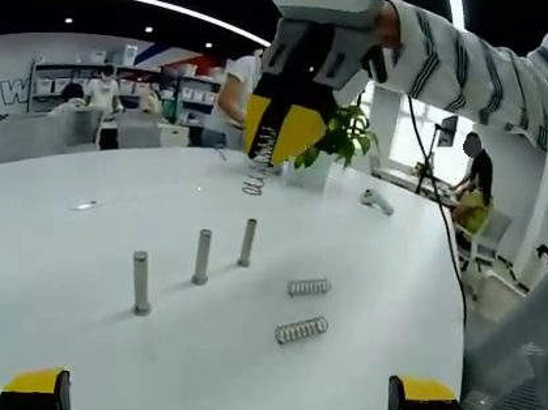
<question>Need depth of pixel (145, 297) from the camera.</question>
<answer>The distance between the lens and pixel (145, 297) is 207 mm.</answer>
<question>If you measured from the camera, how much farther would pixel (190, 122) be than pixel (208, 246)?</question>
<answer>The front-to-back separation from pixel (208, 246) back to pixel (190, 122) is 5099 mm.</answer>
<question>How far into the scene is pixel (370, 183), counting from the camera?</question>
<answer>Pixel (370, 183) sits 1530 mm from the camera.</answer>
<question>Which is closest to the camera between pixel (281, 24) and pixel (132, 81)?</question>
<answer>Between pixel (281, 24) and pixel (132, 81), the one more in the foreground is pixel (281, 24).</answer>
<question>From this vantage point, how far off is pixel (338, 69)?</question>
<answer>The distance from the camera to pixel (338, 69) comes out to 178 mm.</answer>
<question>Please determine how far apart pixel (281, 24) and pixel (145, 297) are.</question>
<answer>Pixel (145, 297) lies at a distance from pixel (281, 24) of about 263 mm.</answer>
<question>I'm wondering how far pixel (370, 183) is from pixel (338, 69).</question>
<answer>The distance separating pixel (338, 69) and pixel (370, 183) is roughly 1445 mm.</answer>
